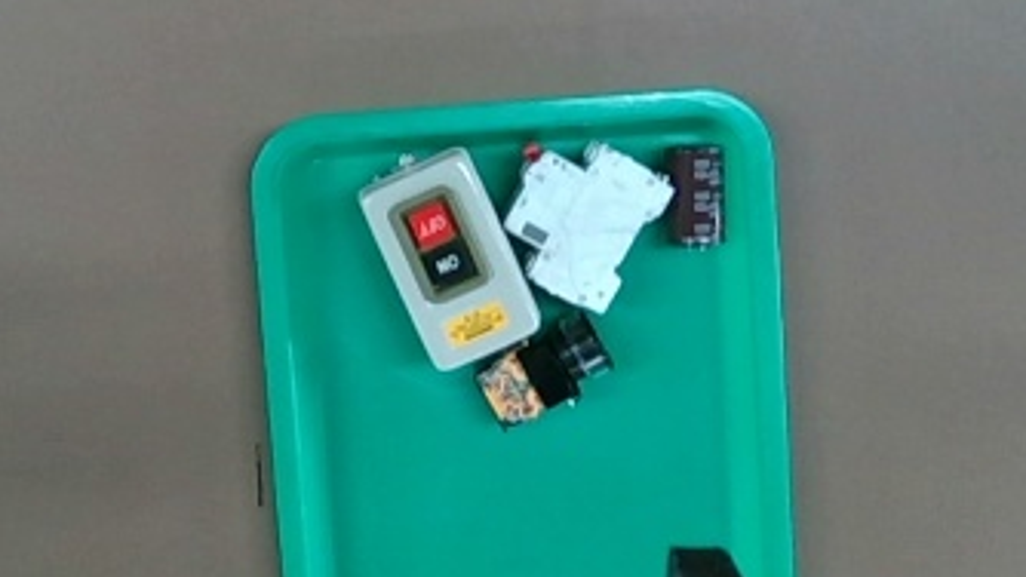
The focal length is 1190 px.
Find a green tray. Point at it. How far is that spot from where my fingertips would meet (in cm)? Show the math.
Where the fingertips would meet: at (322, 576), depth ≈ 16.4 cm
Green tray: at (471, 560), depth ≈ 63.8 cm
Forward = object depth - fingertip depth = 63.8 - 16.4 = 47.4 cm
Right of the fingertips ≈ 5.0 cm
Down from the fingertips ≈ 17.1 cm
Distance = √(forward² + right² + down²) = √(47.4² + 5.0² + 17.1²) = 50.6 cm
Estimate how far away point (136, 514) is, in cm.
63.8
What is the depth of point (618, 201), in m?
0.592
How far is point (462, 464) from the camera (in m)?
0.634
